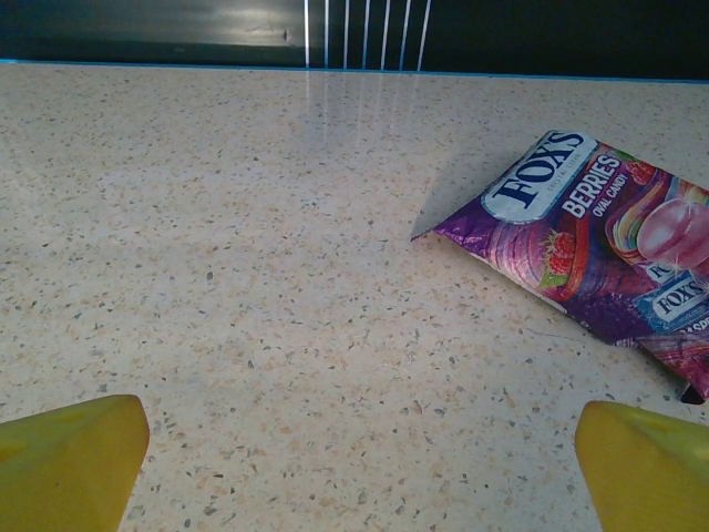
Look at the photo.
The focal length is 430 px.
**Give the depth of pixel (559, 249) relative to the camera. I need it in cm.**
20.5 centimeters

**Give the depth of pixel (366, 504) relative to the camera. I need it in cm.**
15.4 centimeters

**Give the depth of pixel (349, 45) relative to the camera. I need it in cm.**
41.1 centimeters

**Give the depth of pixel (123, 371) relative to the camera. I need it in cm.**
18.4 centimeters

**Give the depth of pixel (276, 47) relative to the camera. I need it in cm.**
40.8 centimeters

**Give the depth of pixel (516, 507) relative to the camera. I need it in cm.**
15.6 centimeters

